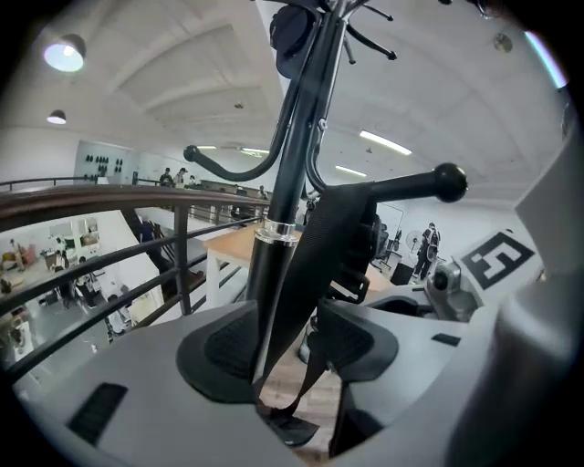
what is distance between the spot at pixel 336,308 and the wide black strap @ 307,274
Use millimetres. A rough figure will do.
Measured in 3D, the distance from the spot at pixel 336,308 to the wide black strap @ 307,274 is 36 millimeters.

